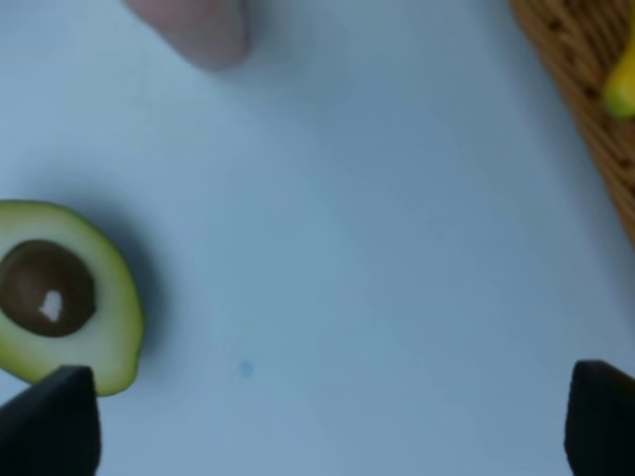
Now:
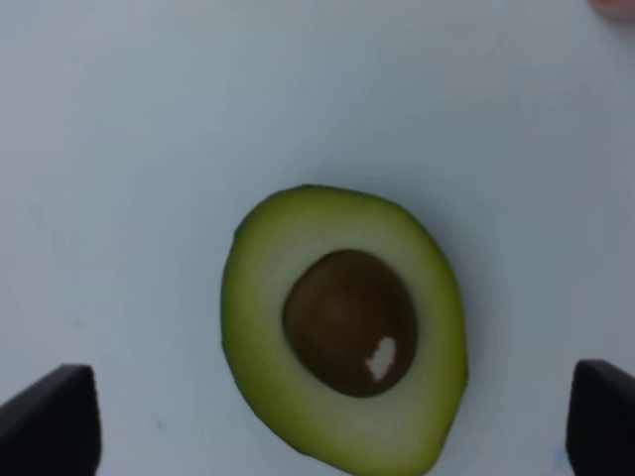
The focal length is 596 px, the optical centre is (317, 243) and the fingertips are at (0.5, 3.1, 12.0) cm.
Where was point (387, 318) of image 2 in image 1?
[61, 282]
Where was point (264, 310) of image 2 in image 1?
out of view
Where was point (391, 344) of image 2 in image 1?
[57, 296]
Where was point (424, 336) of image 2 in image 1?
[103, 291]
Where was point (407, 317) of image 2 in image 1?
[84, 279]
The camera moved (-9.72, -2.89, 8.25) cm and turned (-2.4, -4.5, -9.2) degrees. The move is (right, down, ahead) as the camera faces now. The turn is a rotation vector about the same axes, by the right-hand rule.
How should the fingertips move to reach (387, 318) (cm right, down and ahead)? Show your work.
Same point in image 1: (61, 282)
Lens distortion: small
Corrected for the turn = (61, 282) rotated by (2.4, 4.5, 9.2) degrees = (114, 220)
Parallax in x = 114 - 387 = -273 px
Pixels from centre = 114 - 317 = -203 px
Depth = (focal length × move right - pixels from centre × move ahead) / parallax = (596 × (-9.72) - (-203) × 8.25) / (-273) = (-5793.12 - (-1674.75)) / (-273) = -4118.37 / (-273) = 15.1 cm
Right of the camera = (x - centre x) × depth / focal length = (387 - 317) × 15.1 / 596 = 1.8 cm
Down from the camera = (y - centre y) × depth / focal length = (318 - 243) × 15.1 / 596 = 1.9 cm
From the fingertips = (right, down, depth) - fingertips = (1.8, 1.9, 15.1) - (0.5, 3.1, 12.0) = (1.3, -1.2, 3.1) cm
Would closing now pinch that exact spot? no
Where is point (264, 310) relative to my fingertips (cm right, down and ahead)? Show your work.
Same point in image 1: out of view, so can't triangulate
Depth ≈ 16.4 cm
Right of the camera = (x - centre x) × depth / focal length = (264 - 317) × 16.4 / 596 = -1.5 cm
Down from the camera = (y - centre y) × depth / focal length = (310 - 243) × 16.4 / 596 = 1.8 cm
From the fingertips = (right, down, depth) - fingertips = (-1.5, 1.8, 16.4) - (0.5, 3.1, 12.0) = (-2.0, -1.3, 4.4) cm
Would closing now pinch that exact spot? no
